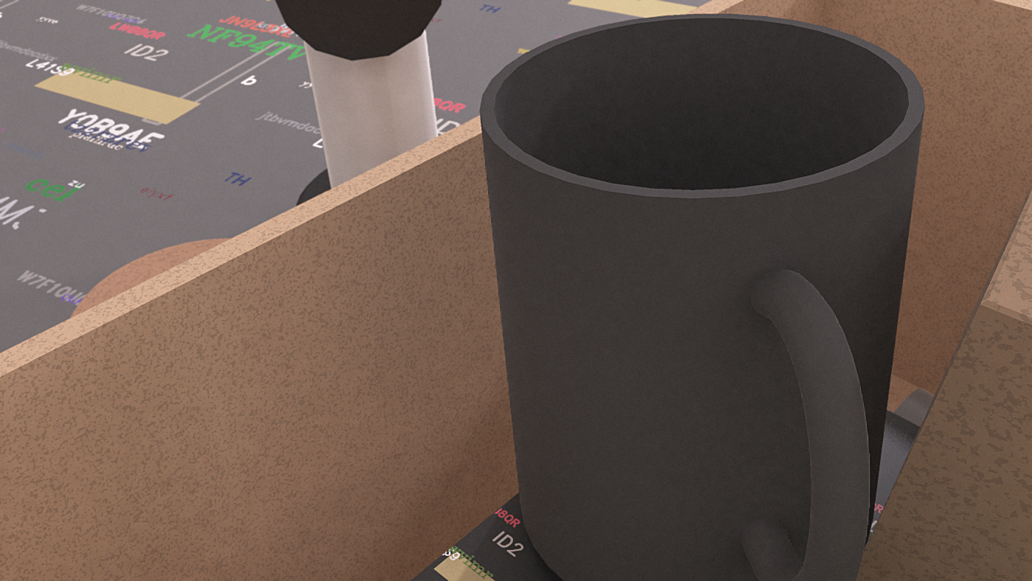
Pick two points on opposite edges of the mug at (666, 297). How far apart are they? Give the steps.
Real span ≈ 8.4 cm
Opposite edges: (499, 297), (900, 297)
Apparent span = 900 - 499 = 401 px
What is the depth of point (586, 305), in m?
0.228
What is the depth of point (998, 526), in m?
0.224
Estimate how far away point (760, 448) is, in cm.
23.8
